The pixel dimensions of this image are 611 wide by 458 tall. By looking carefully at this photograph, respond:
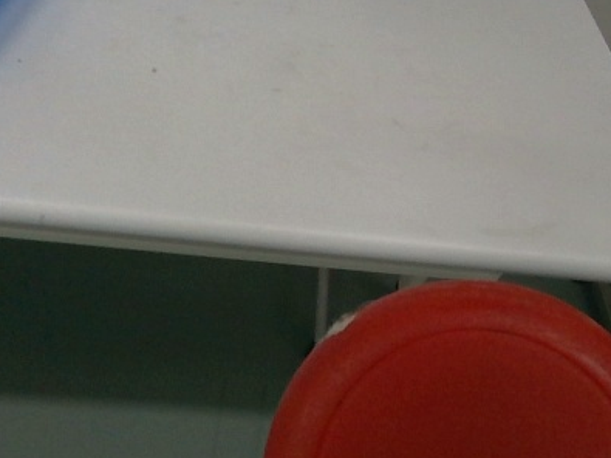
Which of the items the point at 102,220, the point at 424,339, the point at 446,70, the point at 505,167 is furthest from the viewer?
the point at 446,70

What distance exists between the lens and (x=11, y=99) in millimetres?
486

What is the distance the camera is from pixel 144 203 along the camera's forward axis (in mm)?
434

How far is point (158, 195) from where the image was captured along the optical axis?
0.440 m

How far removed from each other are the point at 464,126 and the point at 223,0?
26.5cm

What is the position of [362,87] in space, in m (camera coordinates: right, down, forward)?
(0.051, -0.125, 0.553)

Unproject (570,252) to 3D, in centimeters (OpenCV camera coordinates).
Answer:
(19.7, 1.8, 44.9)

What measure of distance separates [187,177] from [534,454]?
0.408 m

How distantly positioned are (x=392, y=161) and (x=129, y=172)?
0.195 metres

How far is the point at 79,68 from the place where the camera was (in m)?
0.519

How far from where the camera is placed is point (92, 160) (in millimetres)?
455

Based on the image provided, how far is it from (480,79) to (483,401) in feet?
1.847

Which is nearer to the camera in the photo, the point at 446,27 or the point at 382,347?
the point at 382,347

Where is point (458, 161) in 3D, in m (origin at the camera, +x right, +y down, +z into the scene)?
(0.125, -0.055, 0.502)

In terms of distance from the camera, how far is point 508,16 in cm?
67.5

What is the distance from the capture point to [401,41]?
611 millimetres

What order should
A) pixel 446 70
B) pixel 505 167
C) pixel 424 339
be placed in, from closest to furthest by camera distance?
pixel 424 339, pixel 505 167, pixel 446 70

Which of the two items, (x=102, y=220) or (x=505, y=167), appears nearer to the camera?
(x=102, y=220)

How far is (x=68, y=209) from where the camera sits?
0.425 meters

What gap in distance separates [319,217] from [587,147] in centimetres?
26.9

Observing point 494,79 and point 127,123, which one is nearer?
point 127,123

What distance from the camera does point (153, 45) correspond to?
1.814 ft

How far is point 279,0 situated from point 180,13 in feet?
0.330
